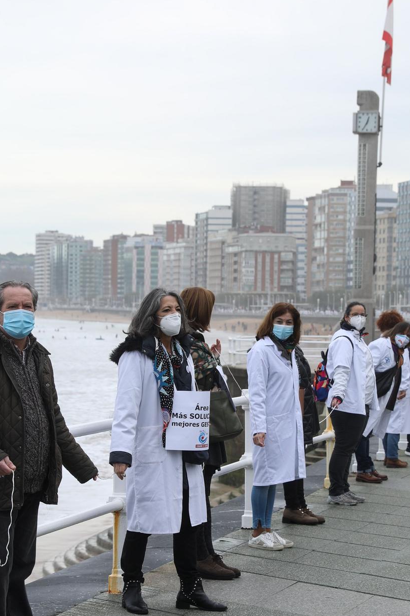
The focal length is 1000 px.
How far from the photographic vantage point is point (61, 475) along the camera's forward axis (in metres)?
4.31

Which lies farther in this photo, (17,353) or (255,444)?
(255,444)

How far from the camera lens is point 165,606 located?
207 inches

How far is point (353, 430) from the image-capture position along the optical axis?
26.5 ft

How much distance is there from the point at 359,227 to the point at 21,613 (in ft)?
35.5

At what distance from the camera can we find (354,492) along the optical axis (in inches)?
343

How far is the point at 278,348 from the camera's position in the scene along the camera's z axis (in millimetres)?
6831

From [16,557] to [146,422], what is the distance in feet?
3.31

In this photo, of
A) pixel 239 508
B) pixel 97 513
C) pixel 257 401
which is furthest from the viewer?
pixel 239 508

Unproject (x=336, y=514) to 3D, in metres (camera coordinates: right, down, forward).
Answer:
(1.04, 1.62, 7.75)

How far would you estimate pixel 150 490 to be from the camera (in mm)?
5026

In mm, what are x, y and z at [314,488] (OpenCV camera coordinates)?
(1005, 1653, 9026)

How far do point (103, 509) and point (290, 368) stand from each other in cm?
195

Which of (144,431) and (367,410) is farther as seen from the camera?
(367,410)

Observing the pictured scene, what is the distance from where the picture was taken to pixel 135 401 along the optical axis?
16.3 feet

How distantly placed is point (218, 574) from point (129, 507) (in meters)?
0.93

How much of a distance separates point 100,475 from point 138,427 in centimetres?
1818

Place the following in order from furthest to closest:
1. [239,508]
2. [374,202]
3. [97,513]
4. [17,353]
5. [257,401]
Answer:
1. [374,202]
2. [239,508]
3. [257,401]
4. [97,513]
5. [17,353]

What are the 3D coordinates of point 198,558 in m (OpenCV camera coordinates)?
(-0.04, 1.46, 5.77)

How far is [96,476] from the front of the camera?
4.63 metres

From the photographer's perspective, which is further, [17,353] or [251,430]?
[251,430]

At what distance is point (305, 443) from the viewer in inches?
290

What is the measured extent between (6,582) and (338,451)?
4.24 meters
